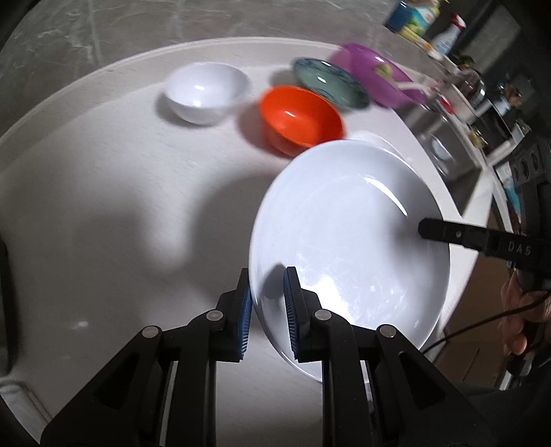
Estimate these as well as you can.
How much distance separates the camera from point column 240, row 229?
0.176 m
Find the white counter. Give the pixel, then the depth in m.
column 103, row 206, 0.148 m
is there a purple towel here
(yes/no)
No
